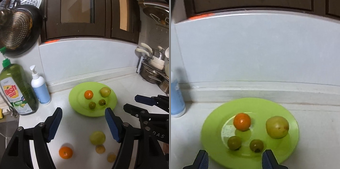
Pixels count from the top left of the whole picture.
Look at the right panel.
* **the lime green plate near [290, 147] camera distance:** 10.5 inches
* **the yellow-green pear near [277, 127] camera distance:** 11.1 inches
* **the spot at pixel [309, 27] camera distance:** 13.0 inches
